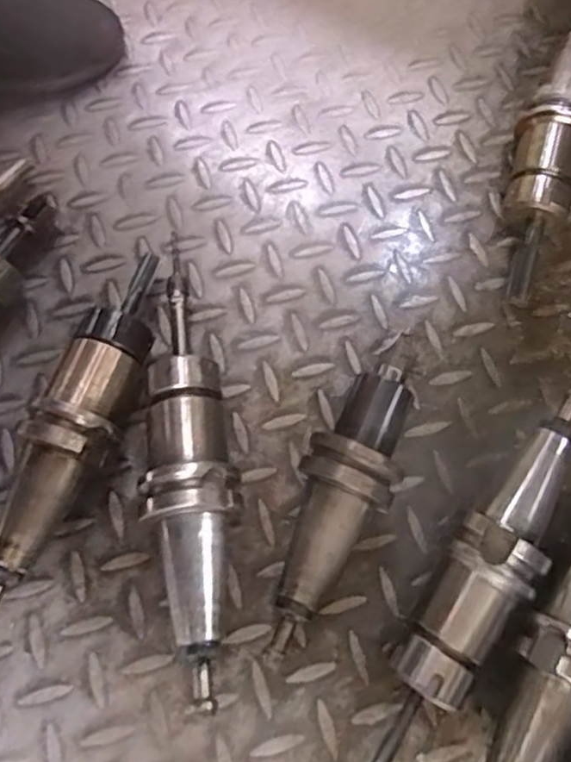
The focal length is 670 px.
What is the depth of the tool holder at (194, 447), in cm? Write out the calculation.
Opposite edges: (173, 241), (212, 710)
Real size ~ 29.6 cm
Apparent size = sqrt((212 - 173)**2 + (710 - 241)**2) = 471 px
Distance = focal length * real size / apparent size = 670 * 29.6 / 471 = 42.1 cm
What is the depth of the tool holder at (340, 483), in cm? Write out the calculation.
Opposite edges: (409, 349), (271, 663)
Real size ~ 21.0 cm
Apparent size = sqrt((409 - 271)**2 + (663 - 349)**2) = 343 px
Distance = focal length * real size / apparent size = 670 * 21.0 / 343 = 41.0 cm
